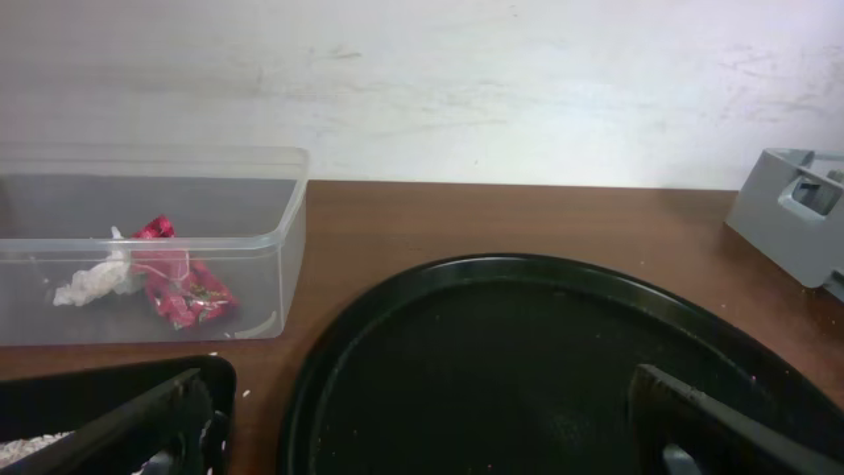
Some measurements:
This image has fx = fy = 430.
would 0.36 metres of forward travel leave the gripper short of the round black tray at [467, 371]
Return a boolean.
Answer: false
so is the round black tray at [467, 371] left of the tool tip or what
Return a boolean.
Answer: false
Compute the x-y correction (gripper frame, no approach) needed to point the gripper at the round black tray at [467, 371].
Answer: 0.033 metres to the right and 0.159 metres down
